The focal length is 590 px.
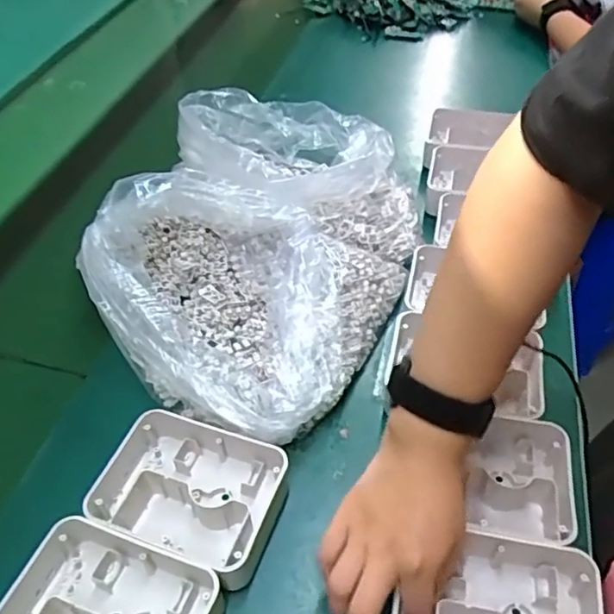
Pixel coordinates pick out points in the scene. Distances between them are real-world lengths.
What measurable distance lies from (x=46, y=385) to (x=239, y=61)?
736 millimetres

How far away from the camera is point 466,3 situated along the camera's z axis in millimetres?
1104

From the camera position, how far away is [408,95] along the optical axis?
1.065 m

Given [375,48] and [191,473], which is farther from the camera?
[375,48]

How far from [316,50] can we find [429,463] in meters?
0.815

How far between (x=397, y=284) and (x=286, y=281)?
0.402 ft

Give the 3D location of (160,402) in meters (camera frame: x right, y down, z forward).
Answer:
(-0.128, 0.084, 0.518)

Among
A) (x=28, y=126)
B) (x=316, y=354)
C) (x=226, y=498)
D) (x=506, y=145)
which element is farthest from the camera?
(x=28, y=126)

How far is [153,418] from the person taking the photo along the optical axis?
47.1 cm

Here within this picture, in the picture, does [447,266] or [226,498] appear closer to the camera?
[447,266]

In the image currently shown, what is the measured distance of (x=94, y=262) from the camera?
1.654 ft

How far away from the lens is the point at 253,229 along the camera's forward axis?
0.598 m

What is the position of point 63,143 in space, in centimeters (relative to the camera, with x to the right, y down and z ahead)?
(-43.2, -29.0, 104.7)

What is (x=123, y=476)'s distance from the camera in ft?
1.531

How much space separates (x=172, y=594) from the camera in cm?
40.4

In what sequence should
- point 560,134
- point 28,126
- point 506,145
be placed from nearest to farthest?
point 560,134 < point 506,145 < point 28,126

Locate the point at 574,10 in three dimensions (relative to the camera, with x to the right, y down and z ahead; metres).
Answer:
(0.429, -0.475, 0.946)

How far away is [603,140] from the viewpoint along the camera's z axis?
0.881ft

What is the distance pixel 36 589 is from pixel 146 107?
67.5cm

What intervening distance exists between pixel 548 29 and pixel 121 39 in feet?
2.394

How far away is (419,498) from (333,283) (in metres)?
0.242

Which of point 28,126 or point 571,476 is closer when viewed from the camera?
point 571,476

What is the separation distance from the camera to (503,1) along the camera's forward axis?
44.59 inches
